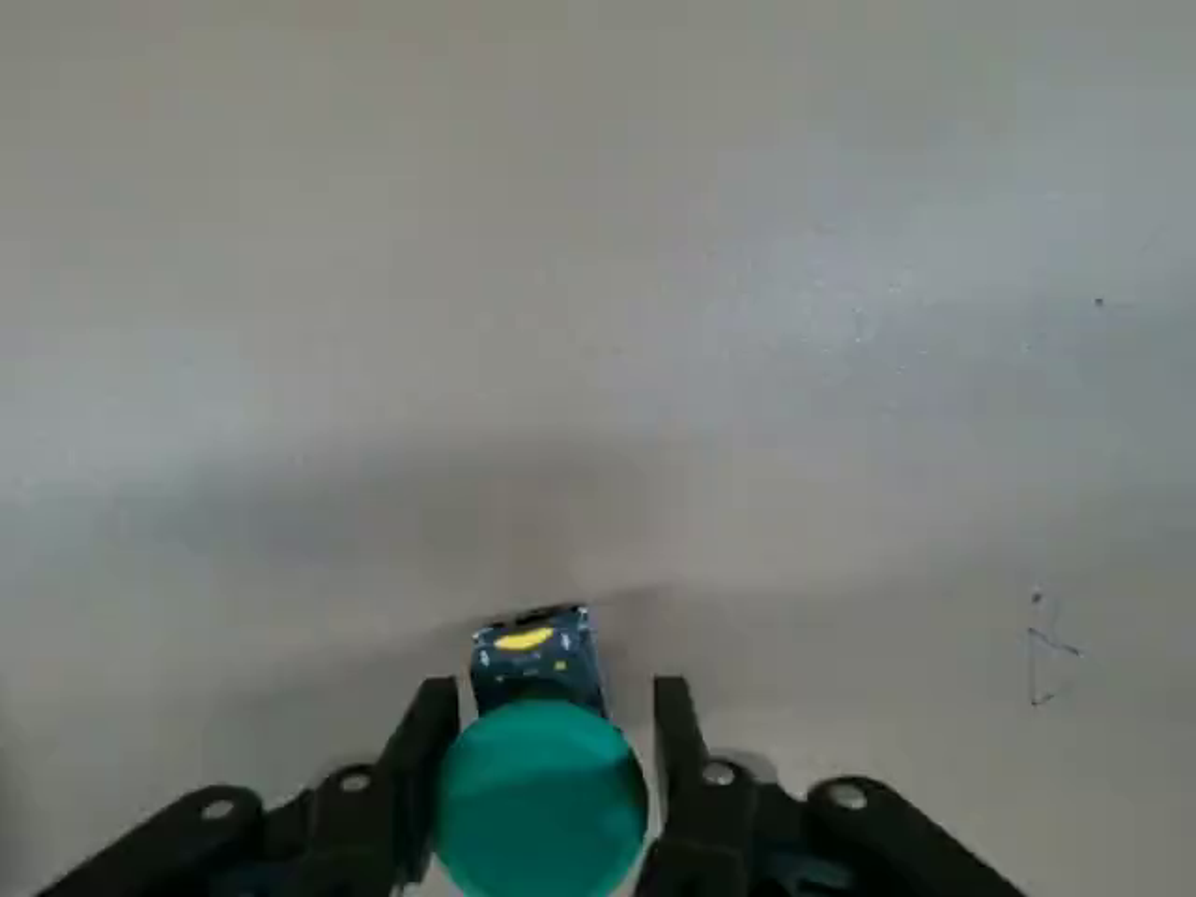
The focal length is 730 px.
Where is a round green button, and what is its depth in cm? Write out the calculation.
Pixel: (542, 802)
Edge pixels: (438, 798), (645, 798)
Size in pixels = 645 - 438 = 207 px
Physical size ≈ 3.6 cm
Depth = focal length × physical size / size in pixels = 730 × 3.6 / 207 = 12.7 cm
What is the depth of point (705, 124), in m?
0.190
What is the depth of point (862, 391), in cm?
19.5
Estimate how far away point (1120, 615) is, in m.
0.197
